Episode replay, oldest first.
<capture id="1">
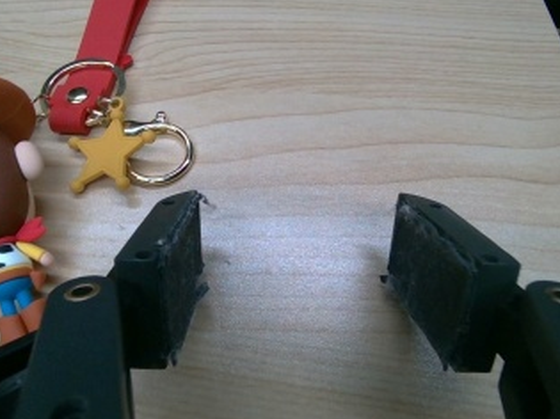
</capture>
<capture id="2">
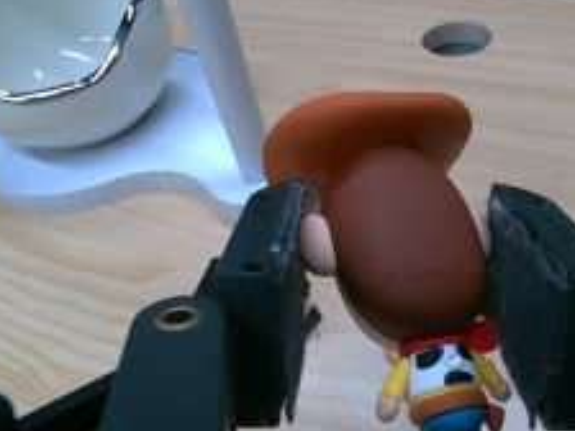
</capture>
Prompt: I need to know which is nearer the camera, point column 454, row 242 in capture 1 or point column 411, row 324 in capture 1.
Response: point column 454, row 242 in capture 1

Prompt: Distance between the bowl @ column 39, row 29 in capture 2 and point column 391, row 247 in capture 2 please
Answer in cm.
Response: 36.1 cm

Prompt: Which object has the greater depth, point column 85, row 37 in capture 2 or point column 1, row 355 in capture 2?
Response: point column 85, row 37 in capture 2

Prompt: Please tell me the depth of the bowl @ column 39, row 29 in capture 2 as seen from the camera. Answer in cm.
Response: 38.1 cm

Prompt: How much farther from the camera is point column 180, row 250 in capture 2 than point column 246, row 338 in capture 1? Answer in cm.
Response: 20.0 cm

